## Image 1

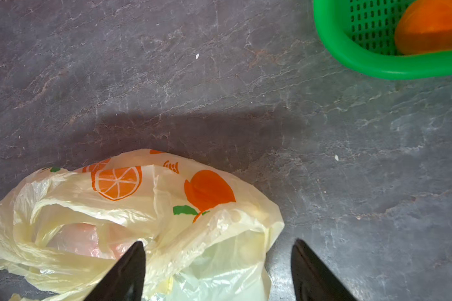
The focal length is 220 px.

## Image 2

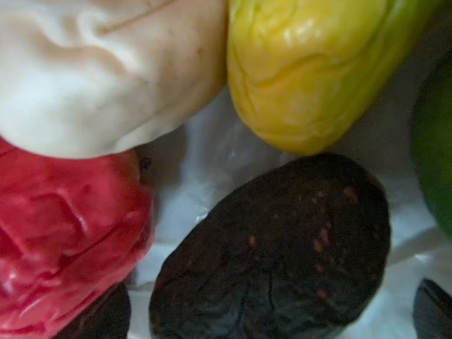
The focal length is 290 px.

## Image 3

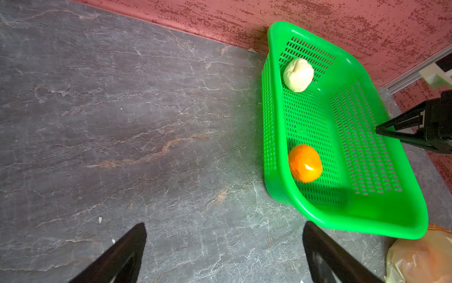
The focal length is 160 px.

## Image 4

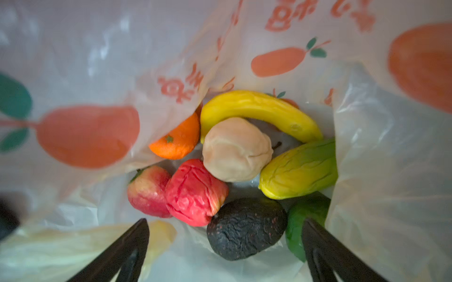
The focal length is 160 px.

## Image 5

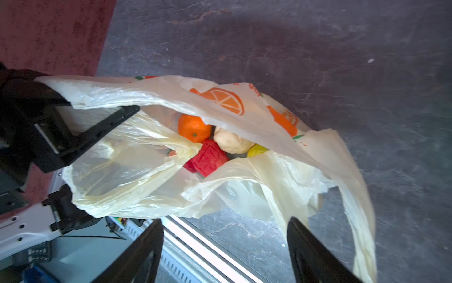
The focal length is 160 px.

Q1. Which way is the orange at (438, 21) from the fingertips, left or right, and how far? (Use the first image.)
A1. Right by 0.204 m

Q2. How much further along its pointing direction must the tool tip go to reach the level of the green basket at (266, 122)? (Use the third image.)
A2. 0.205 m

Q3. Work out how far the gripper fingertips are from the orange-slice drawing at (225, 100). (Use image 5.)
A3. 0.110 m

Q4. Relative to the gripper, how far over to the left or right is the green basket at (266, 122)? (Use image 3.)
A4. Right by 0.079 m

